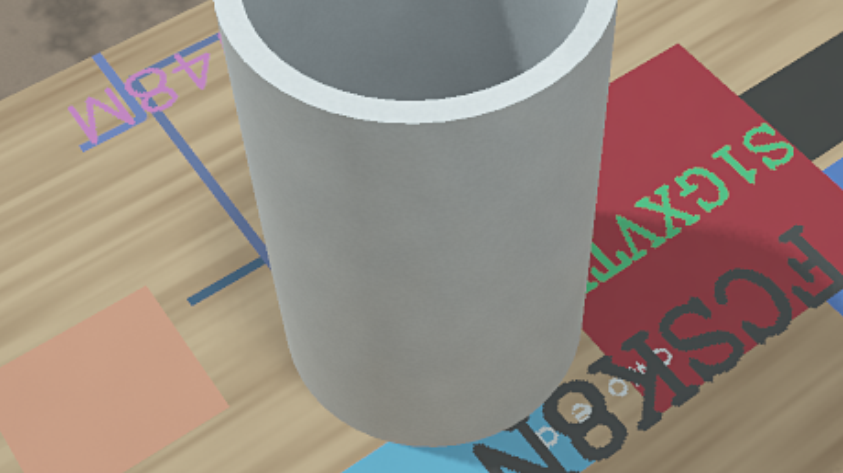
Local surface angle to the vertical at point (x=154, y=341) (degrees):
90°
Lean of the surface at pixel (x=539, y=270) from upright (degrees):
0°
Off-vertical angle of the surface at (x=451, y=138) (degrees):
0°
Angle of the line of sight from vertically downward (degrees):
35°
